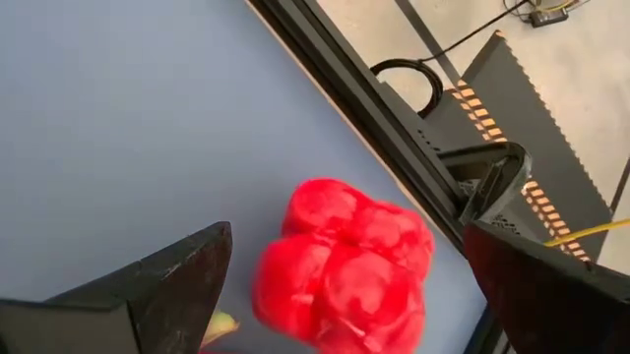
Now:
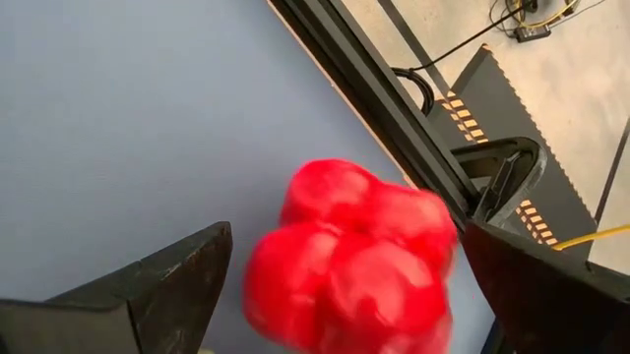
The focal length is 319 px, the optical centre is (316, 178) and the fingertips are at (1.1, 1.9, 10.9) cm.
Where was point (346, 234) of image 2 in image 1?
[337, 245]
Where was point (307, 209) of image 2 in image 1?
[305, 224]
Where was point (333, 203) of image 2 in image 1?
[327, 218]
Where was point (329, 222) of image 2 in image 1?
[323, 235]
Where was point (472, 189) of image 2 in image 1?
[460, 193]
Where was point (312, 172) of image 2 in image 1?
[309, 191]
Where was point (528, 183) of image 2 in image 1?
[513, 186]
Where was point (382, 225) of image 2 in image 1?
[367, 238]
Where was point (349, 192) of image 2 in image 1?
[341, 209]
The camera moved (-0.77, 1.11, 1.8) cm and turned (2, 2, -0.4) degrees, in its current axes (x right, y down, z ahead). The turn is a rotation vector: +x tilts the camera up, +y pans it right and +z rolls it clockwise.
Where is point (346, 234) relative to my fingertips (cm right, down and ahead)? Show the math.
Same point in image 1: (337, 245)
Lens distortion: small
With the camera's turn undone = (337, 245) rotated by (-2, -2, 0.4) degrees = (325, 257)
Shift in y = 257 - 234 = 23 px
Pixels from centre = 257 - 178 = 79 px
Depth = (focal length * move down - pixels from centre * move ahead) / shift = (319 * 1.11 - 79 * 1.8) / 23 = (354.09 - 142.2) / 23 = 211.89 / 23 = 9.2 cm
Right of the camera = (x - centre x) * depth / focal length = (346 - 316) * 9.2 / 319 = 0.9 cm
Down from the camera = (y - centre y) * depth / focal length = (234 - 178) * 9.2 / 319 = 1.6 cm
From the fingertips = (right, down, depth) - fingertips = (0.9, 1.6, 9.2) - (1.1, 1.9, 10.9) = (-0.2, -0.3, -1.7) cm
Is that point where the fingertips would close? yes
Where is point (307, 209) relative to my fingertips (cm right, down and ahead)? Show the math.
Same point in image 1: (305, 224)
Lens distortion: small
With the camera's turn undone = (305, 224) rotated by (-2, -2, 0.4) degrees = (293, 235)
Shift in y = 235 - 209 = 26 px
Pixels from centre = 235 - 178 = 57 px
Depth = (focal length * move down - pixels from centre * move ahead) / shift = (319 * 1.11 - 57 * 1.8) / 26 = (354.09 - 102.6) / 26 = 251.49 / 26 = 9.7 cm
Right of the camera = (x - centre x) * depth / focal length = (307 - 316) * 9.7 / 319 = -0.3 cm
Down from the camera = (y - centre y) * depth / focal length = (209 - 178) * 9.7 / 319 = 0.9 cm
From the fingertips = (right, down, depth) - fingertips = (-0.3, 0.9, 9.7) - (1.1, 1.9, 10.9) = (-1.4, -1.0, -1.2) cm
Is that point where the fingertips would close? maybe
